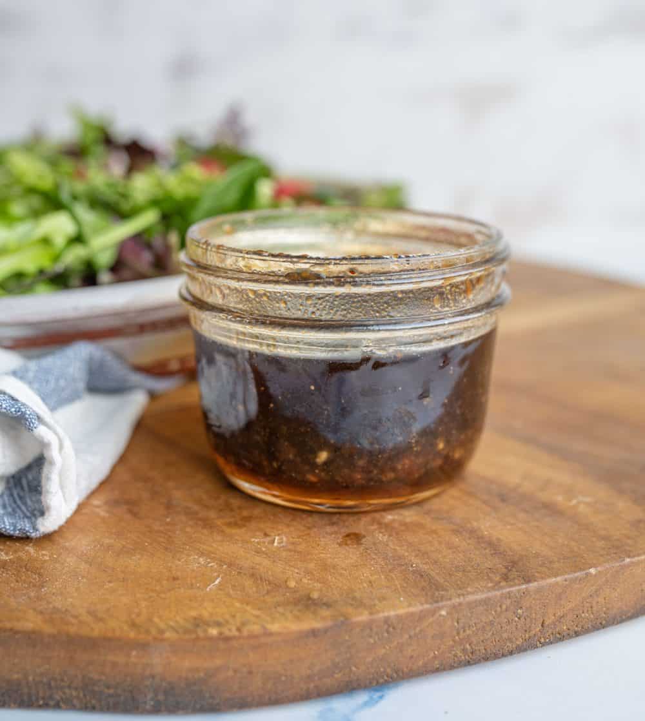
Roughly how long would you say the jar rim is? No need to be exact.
roughly 3 inches
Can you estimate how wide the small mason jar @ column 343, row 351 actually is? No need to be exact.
roughly 3 inches
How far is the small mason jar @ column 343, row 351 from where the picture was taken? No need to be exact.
roughly 13 inches
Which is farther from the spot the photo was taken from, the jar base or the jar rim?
the jar rim
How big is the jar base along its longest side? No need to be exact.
roughly 2 inches
